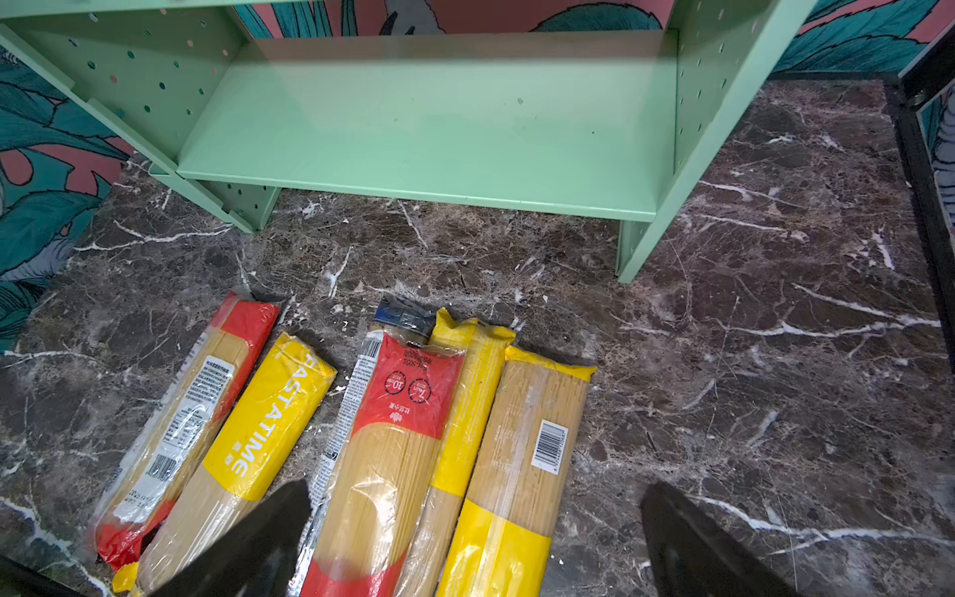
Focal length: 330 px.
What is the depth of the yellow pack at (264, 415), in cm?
37.2
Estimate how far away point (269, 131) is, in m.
0.357
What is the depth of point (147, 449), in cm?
35.4
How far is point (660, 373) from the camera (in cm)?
33.4
